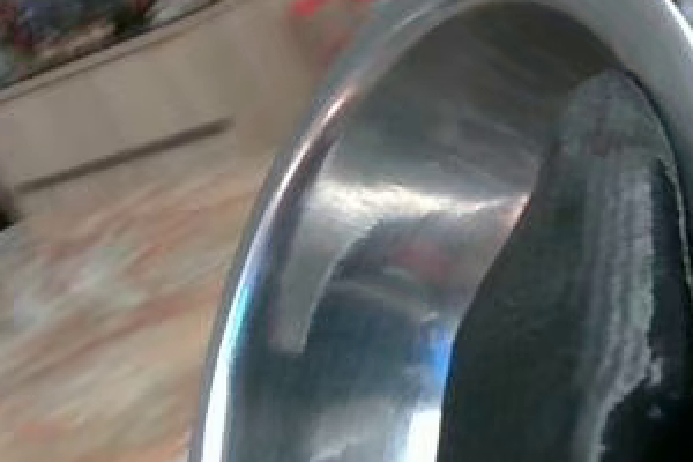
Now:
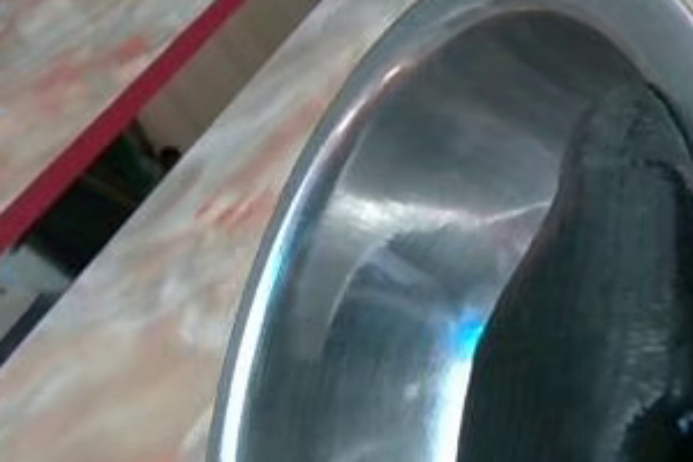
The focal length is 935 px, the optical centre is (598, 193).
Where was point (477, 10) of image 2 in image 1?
moved
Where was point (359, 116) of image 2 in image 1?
moved
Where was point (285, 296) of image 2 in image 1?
moved
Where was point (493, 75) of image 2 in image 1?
moved
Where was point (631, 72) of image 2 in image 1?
on the gripper
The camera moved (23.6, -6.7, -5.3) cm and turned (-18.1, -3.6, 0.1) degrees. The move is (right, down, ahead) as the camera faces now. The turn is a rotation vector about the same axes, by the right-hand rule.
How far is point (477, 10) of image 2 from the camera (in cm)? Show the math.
In image 1: it moved, so can't triangulate
Depth by eye ≈ 13.6 cm
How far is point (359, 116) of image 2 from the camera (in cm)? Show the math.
In image 1: it moved, so can't triangulate
Depth by eye ≈ 16.3 cm
